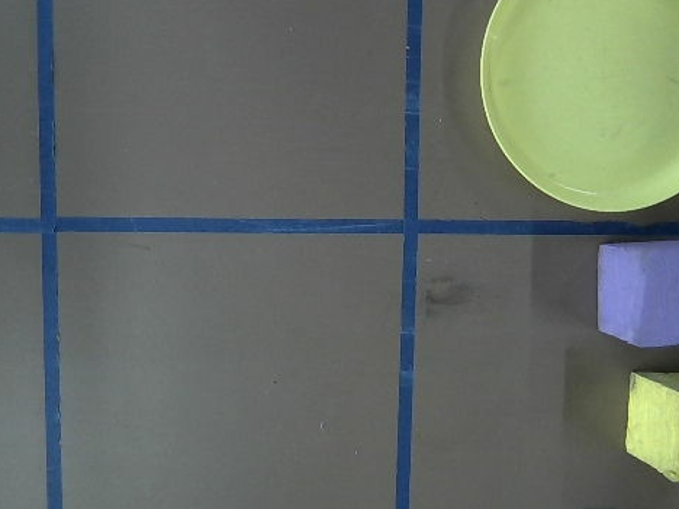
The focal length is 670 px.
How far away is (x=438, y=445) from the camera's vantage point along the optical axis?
47.7 cm

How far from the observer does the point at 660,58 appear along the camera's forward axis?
1.538 feet

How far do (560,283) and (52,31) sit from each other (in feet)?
1.251

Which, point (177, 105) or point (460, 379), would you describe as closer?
point (177, 105)

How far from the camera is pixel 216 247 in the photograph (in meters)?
0.453

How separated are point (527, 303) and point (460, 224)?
7.5 centimetres

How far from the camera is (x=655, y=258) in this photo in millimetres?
420

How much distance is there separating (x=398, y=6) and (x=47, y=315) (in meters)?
0.313

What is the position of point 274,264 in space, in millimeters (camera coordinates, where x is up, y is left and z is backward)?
(-7, 44, -457)

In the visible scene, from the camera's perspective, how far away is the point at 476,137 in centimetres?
46.4

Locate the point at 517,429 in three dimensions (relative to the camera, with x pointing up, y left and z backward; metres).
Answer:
(-0.126, -0.128, -0.481)

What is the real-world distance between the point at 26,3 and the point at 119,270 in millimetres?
181

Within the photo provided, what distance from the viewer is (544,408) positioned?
1.582 feet

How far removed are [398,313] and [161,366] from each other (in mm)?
167

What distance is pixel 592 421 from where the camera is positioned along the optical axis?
48.6cm

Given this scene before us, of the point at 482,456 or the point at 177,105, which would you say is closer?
the point at 177,105

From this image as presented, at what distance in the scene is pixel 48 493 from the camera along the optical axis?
0.454 meters

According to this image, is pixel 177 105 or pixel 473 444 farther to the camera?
pixel 473 444

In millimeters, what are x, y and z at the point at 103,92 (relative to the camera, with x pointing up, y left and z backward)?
(106, 154, -440)

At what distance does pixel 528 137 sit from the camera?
0.463 meters

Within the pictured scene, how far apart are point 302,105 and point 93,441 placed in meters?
0.271
